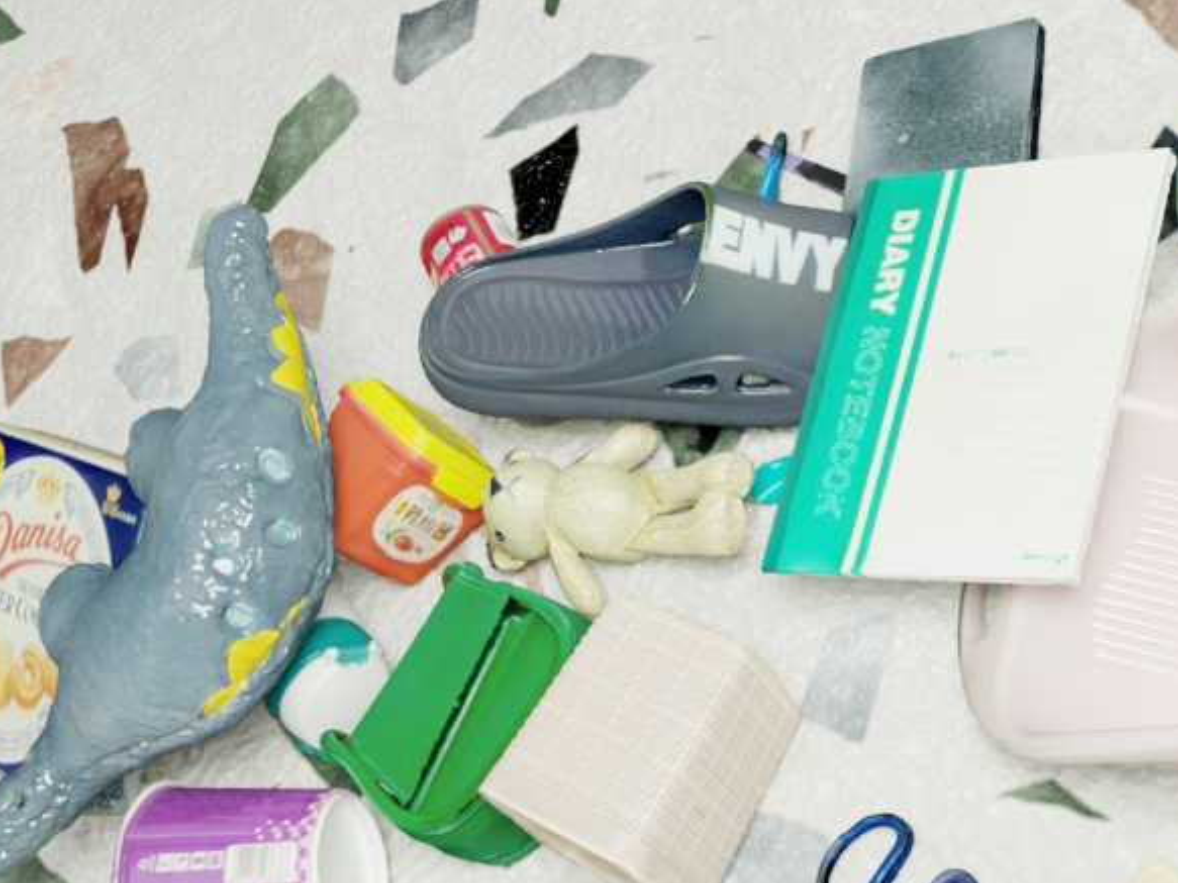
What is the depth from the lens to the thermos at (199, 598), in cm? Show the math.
Edge pixels: (228, 421), (142, 764)
Real span parallel to the image plane ≈ 18.8 cm
Span in the image = sqrt((228 - 142)^2 + (764 - 421)^2) = 354 px
Focal length ≈ 1850 px
Depth = focal length * real span / span in the image = 1850 * 18.8 / 354 = 98.2 cm
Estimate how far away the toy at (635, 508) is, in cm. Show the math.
Edge pixels: (485, 547), (755, 479)
Real span parallel to the image plane ≈ 13.5 cm
Span in the image = sqrt((755 - 485)^2 + (547 - 479)^2) = 278 px
Depth = focal length * real span / span in the image = 1850 * 13.5 / 278 = 89.8 cm
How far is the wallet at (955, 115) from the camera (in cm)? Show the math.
Edge pixels: (844, 207), (1041, 25)
Real span parallel to the image plane ≈ 13.6 cm
Span in the image = sqrt((1041 - 844)^2 + (207 - 25)^2) = 268 px
Depth = focal length * real span / span in the image = 1850 * 13.6 / 268 = 93.9 cm
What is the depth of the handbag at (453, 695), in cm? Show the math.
Edge pixels: (526, 590), (412, 837)
Real span parallel to the image plane ≈ 13.0 cm
Span in the image = sqrt((526 - 412)^2 + (837 - 590)^2) = 272 px
Depth = focal length * real span / span in the image = 1850 * 13.0 / 272 = 88.4 cm
